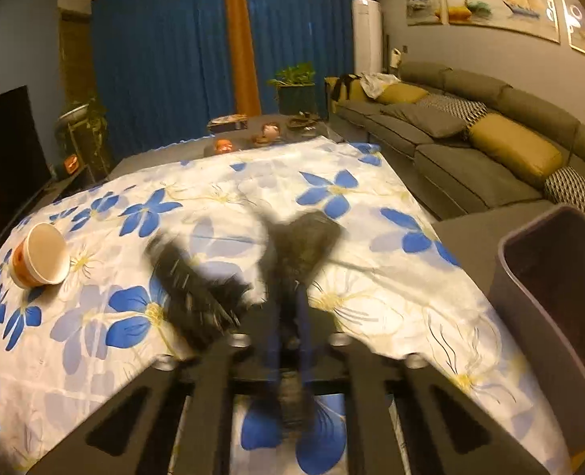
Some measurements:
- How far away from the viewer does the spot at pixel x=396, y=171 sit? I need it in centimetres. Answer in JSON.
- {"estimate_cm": 149.2}
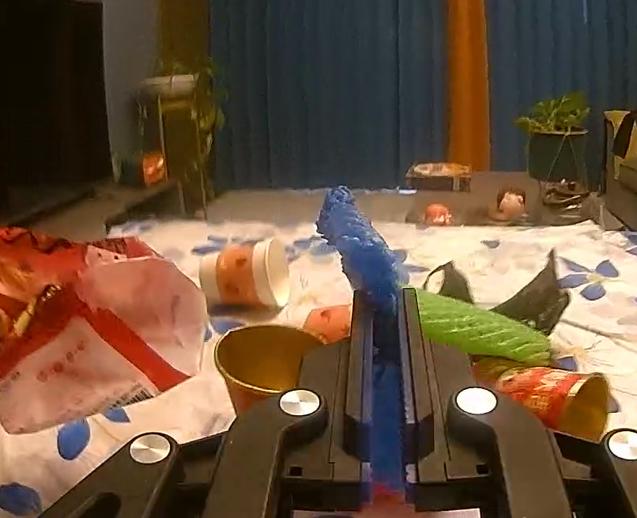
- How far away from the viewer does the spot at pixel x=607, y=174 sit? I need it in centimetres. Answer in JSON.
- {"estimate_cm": 249.0}
